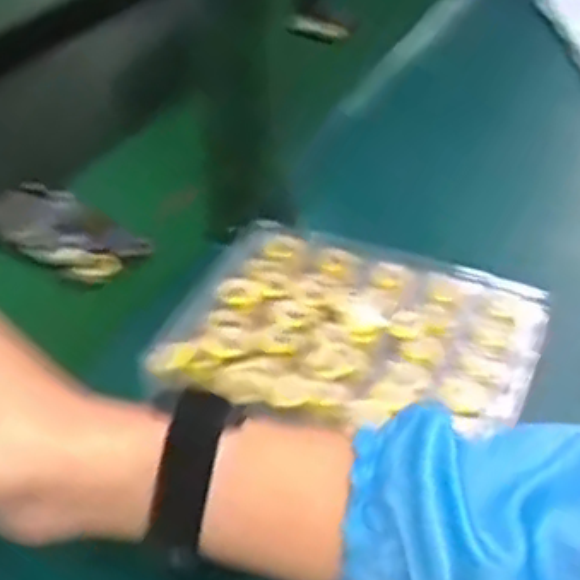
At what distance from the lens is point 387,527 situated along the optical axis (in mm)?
347

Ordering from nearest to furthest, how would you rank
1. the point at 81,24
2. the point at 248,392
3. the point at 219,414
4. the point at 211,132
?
the point at 219,414 → the point at 248,392 → the point at 211,132 → the point at 81,24

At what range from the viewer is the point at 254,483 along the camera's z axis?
373 mm

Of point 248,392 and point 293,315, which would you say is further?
point 293,315

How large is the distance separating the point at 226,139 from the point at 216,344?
181 millimetres

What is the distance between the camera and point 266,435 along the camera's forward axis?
37.6 cm

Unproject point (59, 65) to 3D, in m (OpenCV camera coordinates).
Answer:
(-0.245, -0.238, 1.062)

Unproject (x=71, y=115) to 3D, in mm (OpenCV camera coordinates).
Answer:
(-242, -192, 1100)

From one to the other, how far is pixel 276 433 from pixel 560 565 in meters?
0.12

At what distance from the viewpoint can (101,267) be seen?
64.0 centimetres

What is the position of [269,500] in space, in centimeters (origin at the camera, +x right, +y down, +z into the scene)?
(-0.8, 8.3, 37.4)

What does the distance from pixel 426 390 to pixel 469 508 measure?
4.33 inches

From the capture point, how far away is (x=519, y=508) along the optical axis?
1.126 ft

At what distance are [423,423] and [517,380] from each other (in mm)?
123

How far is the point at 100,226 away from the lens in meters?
0.68

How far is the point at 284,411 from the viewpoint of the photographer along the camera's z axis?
1.436ft

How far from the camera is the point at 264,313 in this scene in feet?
1.59

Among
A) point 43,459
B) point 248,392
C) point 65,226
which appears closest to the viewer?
point 43,459

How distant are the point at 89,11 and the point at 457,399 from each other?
0.71 m

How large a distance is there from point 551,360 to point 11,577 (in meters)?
0.52

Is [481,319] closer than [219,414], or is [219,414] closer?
[219,414]

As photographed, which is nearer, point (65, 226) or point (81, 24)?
point (65, 226)

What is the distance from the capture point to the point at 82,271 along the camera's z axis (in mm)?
639
